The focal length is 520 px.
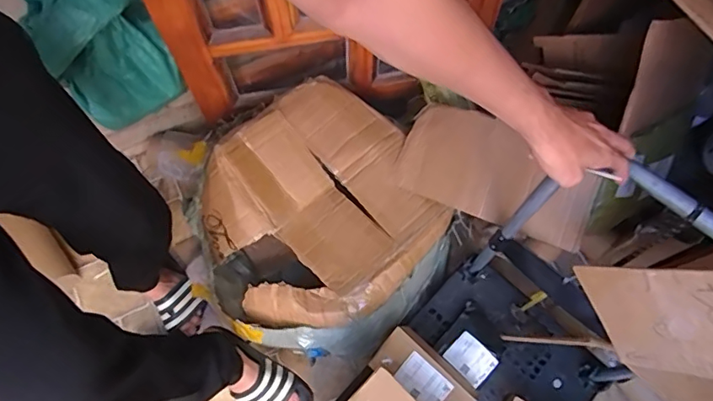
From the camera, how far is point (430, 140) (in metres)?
1.131

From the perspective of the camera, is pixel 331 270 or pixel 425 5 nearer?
pixel 425 5

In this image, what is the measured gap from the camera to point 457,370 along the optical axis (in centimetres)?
110.2

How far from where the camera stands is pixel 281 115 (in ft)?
3.890

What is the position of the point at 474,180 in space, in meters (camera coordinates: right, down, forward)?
(0.237, -0.040, 1.056)

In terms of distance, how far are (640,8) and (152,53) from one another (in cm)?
103.4

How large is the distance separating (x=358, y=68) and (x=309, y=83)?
141 millimetres

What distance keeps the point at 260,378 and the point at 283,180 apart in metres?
0.424

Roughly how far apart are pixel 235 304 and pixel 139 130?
1.862ft

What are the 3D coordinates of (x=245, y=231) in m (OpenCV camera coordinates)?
(-0.234, 0.065, 1.106)

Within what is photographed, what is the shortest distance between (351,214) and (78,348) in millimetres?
664

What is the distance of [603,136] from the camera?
1.915 feet

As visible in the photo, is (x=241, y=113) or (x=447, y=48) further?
(x=241, y=113)

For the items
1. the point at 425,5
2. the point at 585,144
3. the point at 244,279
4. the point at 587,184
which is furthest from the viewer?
the point at 244,279

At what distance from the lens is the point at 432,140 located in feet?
3.700

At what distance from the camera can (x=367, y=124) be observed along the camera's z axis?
3.953 ft

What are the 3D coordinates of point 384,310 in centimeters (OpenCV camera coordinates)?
(6.0, 23.5, 112.1)

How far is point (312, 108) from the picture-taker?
3.965 ft

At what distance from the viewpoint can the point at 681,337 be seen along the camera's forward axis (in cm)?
73.9

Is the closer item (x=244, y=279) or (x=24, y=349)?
(x=24, y=349)

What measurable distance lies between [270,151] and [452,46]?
0.788m

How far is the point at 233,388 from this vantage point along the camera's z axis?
1.066 meters

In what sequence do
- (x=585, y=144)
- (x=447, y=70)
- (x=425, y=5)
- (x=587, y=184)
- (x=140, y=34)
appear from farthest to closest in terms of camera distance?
(x=140, y=34) > (x=587, y=184) > (x=585, y=144) > (x=447, y=70) > (x=425, y=5)
